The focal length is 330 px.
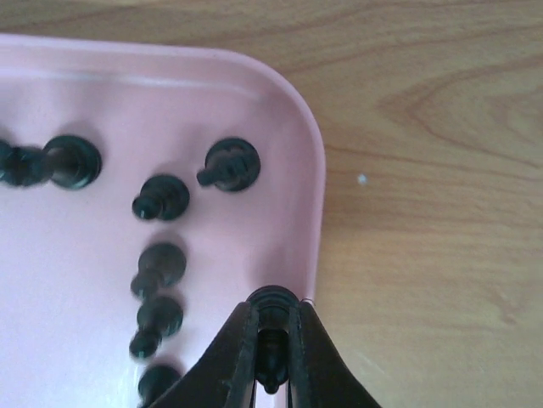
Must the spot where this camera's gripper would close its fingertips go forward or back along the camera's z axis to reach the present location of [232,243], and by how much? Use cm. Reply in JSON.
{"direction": "forward", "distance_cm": 1.9}

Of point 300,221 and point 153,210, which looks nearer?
point 153,210

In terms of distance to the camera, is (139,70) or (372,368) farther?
(372,368)

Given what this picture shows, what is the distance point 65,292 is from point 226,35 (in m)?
0.10

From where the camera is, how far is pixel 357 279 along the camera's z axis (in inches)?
4.79

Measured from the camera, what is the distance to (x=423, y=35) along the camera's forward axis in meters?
0.11

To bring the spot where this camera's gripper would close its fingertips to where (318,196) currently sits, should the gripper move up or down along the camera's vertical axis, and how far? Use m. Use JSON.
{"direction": "up", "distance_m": 0.036}

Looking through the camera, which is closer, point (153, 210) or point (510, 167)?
point (153, 210)

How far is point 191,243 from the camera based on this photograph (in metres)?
0.11

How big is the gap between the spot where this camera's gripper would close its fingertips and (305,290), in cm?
2.4

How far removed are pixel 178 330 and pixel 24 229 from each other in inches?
2.47

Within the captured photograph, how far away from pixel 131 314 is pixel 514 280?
0.14m

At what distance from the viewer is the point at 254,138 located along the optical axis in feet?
0.36

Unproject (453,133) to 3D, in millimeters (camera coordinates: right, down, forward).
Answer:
(62, -24, 113)

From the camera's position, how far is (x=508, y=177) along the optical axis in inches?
4.58

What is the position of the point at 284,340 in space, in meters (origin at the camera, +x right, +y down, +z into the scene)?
(0.003, 0.036, 0.088)

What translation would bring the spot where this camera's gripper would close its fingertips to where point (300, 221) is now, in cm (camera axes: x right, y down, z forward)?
(0.9, -2.8, 1.8)

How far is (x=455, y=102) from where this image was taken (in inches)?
4.39

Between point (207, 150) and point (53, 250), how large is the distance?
0.06 metres

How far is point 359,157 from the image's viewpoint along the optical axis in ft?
0.37

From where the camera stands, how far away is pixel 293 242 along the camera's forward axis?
115 millimetres

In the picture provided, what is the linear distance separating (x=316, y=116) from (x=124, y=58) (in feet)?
0.20

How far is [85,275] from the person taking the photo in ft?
0.38

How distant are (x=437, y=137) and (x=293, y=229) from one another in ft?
0.19

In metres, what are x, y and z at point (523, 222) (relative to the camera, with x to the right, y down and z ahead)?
(0.092, 0.007, 0.119)
